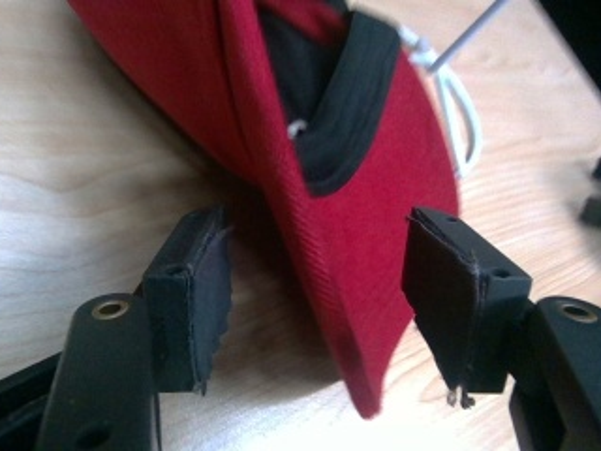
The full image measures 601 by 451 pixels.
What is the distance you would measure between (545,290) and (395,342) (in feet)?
0.49

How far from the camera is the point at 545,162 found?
356 millimetres

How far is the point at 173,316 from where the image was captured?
73 mm

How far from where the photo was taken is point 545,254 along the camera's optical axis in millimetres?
289

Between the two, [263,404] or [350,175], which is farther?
[350,175]

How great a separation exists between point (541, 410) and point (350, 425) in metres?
0.10

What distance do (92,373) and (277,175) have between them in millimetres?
69

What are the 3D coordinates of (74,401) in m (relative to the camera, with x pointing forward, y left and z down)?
(0.050, 0.028, 0.022)

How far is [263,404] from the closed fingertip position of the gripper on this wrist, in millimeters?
66

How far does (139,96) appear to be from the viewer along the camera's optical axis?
0.564ft

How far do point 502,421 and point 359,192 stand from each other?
131 mm

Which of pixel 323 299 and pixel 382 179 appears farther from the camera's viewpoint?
pixel 382 179

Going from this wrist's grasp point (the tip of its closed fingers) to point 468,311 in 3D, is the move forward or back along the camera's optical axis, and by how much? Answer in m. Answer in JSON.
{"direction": "back", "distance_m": 0.036}

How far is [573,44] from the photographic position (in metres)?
0.59

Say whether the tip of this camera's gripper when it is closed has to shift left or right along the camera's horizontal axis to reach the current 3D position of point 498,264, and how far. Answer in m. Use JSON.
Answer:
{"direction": "right", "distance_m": 0.033}

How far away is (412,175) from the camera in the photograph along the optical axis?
0.763ft

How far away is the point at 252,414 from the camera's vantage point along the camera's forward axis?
14.1 cm

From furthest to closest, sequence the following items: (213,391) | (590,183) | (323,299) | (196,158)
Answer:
(590,183)
(196,158)
(213,391)
(323,299)

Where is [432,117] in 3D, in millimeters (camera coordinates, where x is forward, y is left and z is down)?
(270, -86, -70)

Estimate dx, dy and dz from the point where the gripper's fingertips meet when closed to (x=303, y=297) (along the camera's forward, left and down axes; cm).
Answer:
(5.8, 0.3, 2.3)

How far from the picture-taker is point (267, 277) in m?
0.17

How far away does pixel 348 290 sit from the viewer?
17.4cm

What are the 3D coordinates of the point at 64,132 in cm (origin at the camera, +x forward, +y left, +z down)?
(14.8, 8.8, -3.5)

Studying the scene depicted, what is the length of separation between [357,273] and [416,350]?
1.88 inches

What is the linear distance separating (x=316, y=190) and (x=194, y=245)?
0.11m

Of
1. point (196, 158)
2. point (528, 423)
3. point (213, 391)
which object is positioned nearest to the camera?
point (528, 423)

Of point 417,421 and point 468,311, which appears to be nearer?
point 468,311
